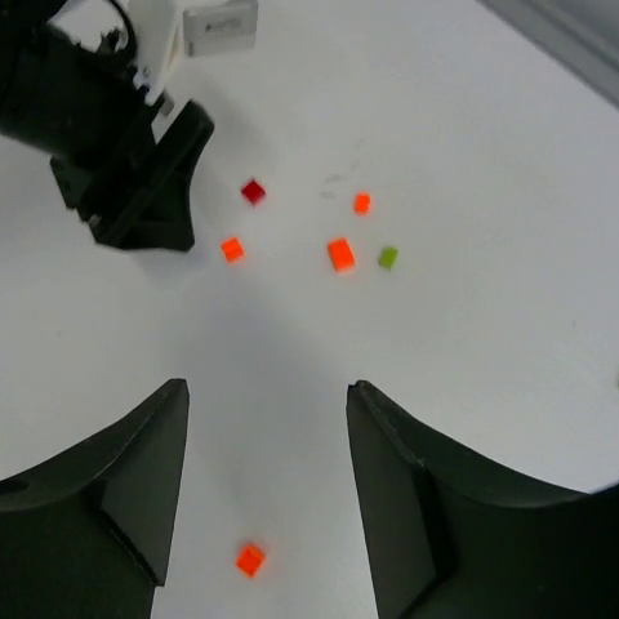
Prompt: What direction should the gripper shift laterally to get farther from the orange brick seen at (339, 250)?
Response: left

Prompt: Determine whether the gripper lies to the right or left of the green lego seen at (388, 254) in image coordinates.
Response: left

Prompt: Is the gripper's fingertip position past the green lego seen at (388, 254) after moving 0.15 m forward? Answer yes or no.
Response: No.

Prompt: After a forward step of 0.09 m, would the gripper's fingertips sit beyond the orange brick seen at (339, 250)? Answer yes or no.
Response: No.

